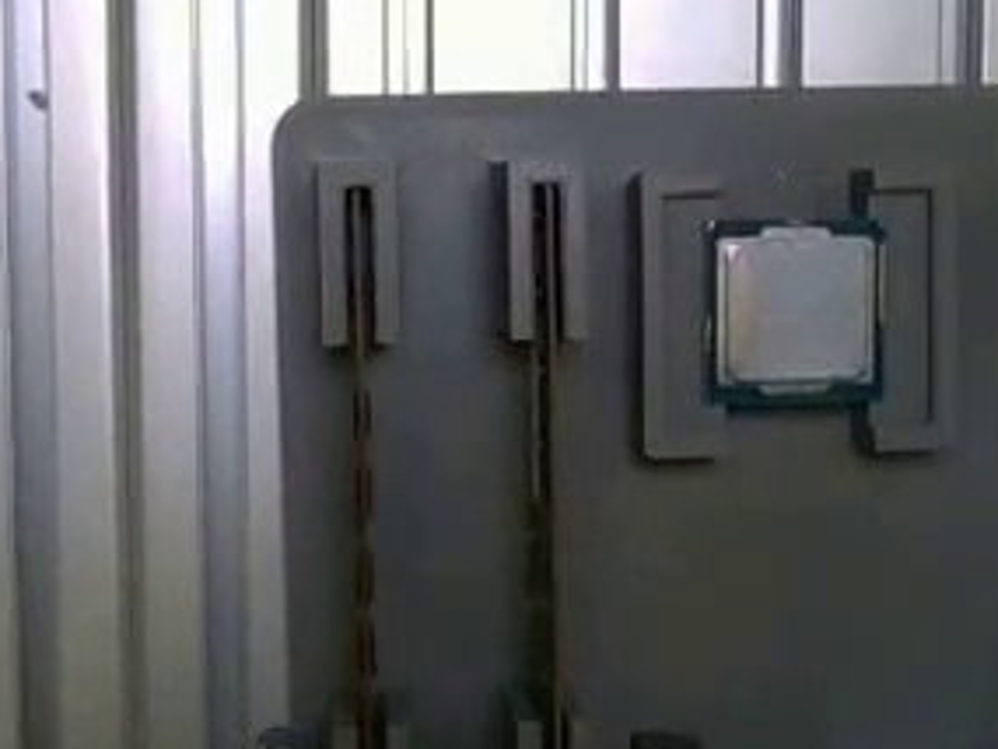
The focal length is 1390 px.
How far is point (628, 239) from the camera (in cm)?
28.4
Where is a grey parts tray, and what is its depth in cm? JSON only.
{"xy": [803, 589], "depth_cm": 29.2}
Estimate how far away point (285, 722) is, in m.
0.297
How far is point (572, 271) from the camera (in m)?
0.263
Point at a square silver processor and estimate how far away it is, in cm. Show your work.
Location: (793, 285)
Edges: (794, 225), (794, 400)
Span in pixels = 400 - 225 = 175 px
Real span: about 3.5 cm
Depth = focal length * real span / span in pixels = 1390 * 3.5 / 175 = 27.8 cm
